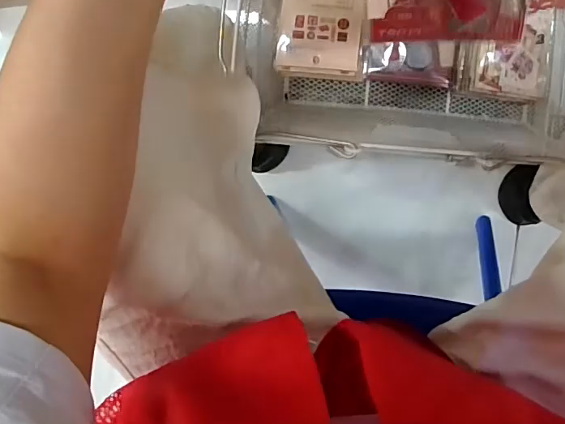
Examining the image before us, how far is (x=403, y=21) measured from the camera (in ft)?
0.92

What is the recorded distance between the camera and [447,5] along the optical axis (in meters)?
0.27

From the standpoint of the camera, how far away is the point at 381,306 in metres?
0.51

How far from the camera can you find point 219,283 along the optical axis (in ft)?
1.05

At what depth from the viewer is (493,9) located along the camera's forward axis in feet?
0.87

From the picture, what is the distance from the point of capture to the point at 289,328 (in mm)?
252

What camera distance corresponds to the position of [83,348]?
21.8cm

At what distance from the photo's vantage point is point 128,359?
12.31 inches
